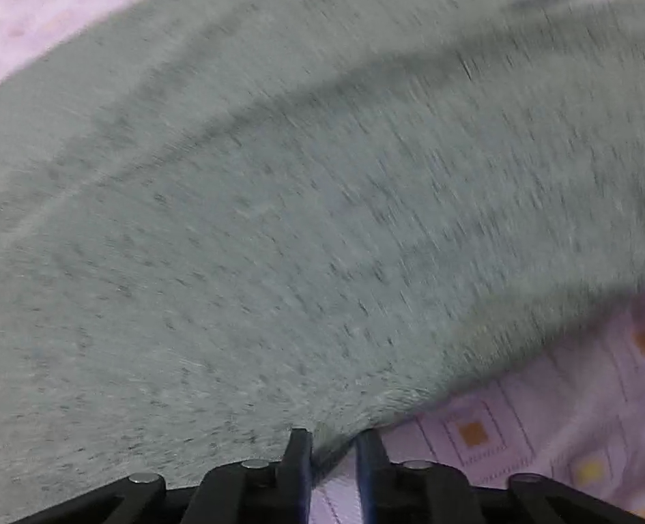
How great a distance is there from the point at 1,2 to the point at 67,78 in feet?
0.818

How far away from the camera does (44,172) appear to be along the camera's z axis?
250 millimetres

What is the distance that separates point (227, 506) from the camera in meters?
0.082

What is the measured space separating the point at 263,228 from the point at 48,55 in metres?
0.247

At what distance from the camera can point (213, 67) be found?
0.254 metres

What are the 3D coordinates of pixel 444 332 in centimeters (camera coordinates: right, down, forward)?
(4.5, 2.5, 18.2)

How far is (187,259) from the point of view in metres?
0.203

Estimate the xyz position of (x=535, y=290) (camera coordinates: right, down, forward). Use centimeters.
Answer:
(8.0, 0.9, 18.0)

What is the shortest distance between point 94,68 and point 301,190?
0.180 metres

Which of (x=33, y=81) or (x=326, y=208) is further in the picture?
(x=33, y=81)

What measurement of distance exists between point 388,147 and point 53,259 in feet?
0.516

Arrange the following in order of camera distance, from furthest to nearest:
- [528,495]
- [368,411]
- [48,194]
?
[48,194] > [368,411] > [528,495]

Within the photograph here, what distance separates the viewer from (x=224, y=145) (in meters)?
0.223

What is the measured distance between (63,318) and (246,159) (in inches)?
4.25

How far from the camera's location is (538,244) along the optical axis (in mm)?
184

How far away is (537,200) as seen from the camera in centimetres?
18.9

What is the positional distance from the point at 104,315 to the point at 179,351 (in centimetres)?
4.0

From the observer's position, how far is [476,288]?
18.4 centimetres

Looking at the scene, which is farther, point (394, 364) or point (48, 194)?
point (48, 194)

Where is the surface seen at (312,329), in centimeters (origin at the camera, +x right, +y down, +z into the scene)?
(-0.4, 2.5, 18.9)

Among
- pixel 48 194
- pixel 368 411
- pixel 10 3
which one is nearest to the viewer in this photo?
pixel 368 411

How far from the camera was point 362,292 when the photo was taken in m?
0.189
